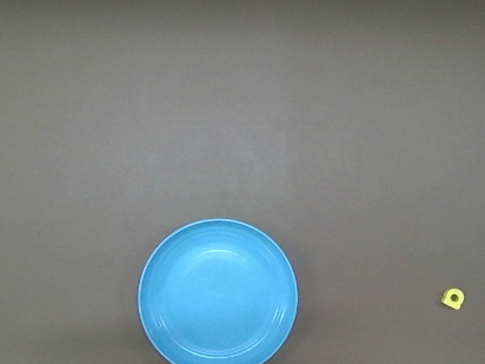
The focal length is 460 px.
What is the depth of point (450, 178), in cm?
59.8
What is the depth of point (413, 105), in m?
0.594
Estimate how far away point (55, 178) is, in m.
0.576
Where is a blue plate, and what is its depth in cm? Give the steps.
Pixel: (217, 292)
Edges: (162, 242), (273, 354)
Apparent size = sqrt((273 - 162)^2 + (354 - 242)^2) = 158 px
Physical size ≈ 19.7 cm
Distance = focal length * physical size / apparent size = 460 * 19.7 / 158 = 57.4 cm
